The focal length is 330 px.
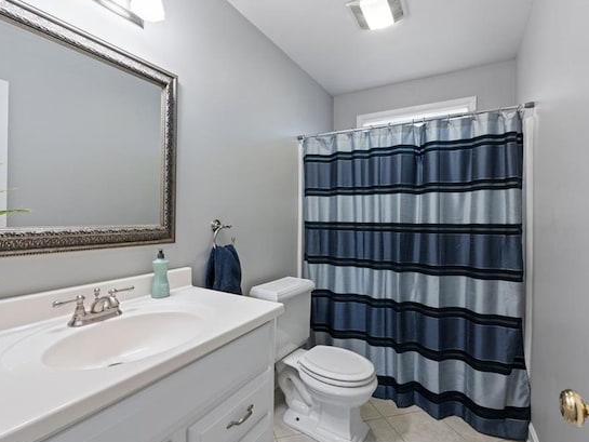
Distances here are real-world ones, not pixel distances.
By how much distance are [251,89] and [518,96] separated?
5.67 ft

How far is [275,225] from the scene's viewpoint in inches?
86.1

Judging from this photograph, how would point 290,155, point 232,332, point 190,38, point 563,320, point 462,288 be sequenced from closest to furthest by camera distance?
point 232,332
point 563,320
point 190,38
point 462,288
point 290,155

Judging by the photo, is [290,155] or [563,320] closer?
[563,320]

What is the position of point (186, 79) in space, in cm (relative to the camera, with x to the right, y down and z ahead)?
(-50, -65, 154)

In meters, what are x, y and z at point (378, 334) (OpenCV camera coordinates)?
(0.54, 0.73, 2.16)

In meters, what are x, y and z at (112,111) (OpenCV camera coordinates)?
(-0.70, -0.42, 1.28)

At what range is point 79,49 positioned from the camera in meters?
1.16

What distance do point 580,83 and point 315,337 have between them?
1.99 metres

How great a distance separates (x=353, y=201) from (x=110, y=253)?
4.92 feet

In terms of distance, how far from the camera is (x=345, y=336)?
89.0 inches

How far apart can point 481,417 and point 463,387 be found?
159 millimetres

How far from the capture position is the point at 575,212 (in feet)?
3.75

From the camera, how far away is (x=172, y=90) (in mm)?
1454

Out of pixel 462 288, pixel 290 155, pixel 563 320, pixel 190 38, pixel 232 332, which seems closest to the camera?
pixel 232 332

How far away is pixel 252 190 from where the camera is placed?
1971mm

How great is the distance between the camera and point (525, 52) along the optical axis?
1.95 meters

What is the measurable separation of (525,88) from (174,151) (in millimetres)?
1964

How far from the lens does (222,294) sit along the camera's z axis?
1369 mm

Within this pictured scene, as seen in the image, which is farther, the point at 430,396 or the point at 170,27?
the point at 430,396

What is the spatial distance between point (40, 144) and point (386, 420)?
2103mm

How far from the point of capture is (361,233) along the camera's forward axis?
2.22m
